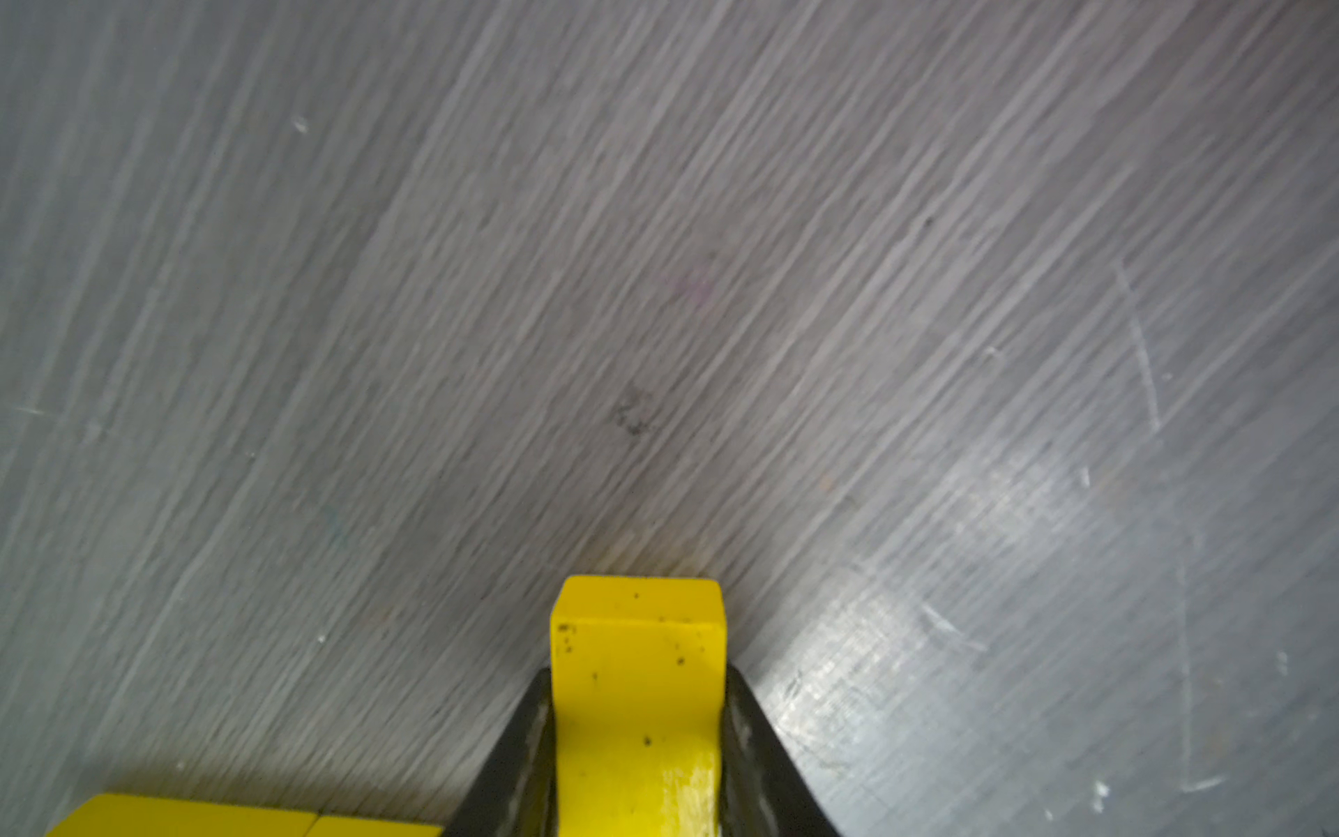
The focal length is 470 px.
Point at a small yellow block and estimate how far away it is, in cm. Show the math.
Location: (634, 632)
Opposite edges: (554, 706), (722, 706)
Size in pixels = 722 - 554 = 168 px
Physical size ≈ 2.8 cm
Depth = focal length * physical size / size in pixels = 470 * 2.8 / 168 = 7.8 cm
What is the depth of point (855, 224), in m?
0.079
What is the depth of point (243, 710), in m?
0.110
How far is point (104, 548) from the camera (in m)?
0.107
